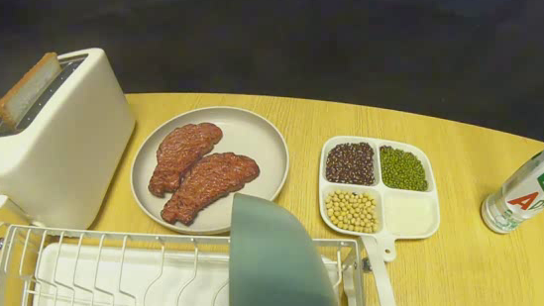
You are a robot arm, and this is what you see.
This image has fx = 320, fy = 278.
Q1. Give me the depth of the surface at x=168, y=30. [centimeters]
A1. 48.9

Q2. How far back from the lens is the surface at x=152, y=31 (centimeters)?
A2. 48.8

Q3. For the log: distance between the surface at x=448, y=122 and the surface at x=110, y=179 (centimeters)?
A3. 52.0

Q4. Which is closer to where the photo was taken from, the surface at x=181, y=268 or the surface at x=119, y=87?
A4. surface at x=181, y=268

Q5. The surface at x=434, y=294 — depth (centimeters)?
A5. 29.5

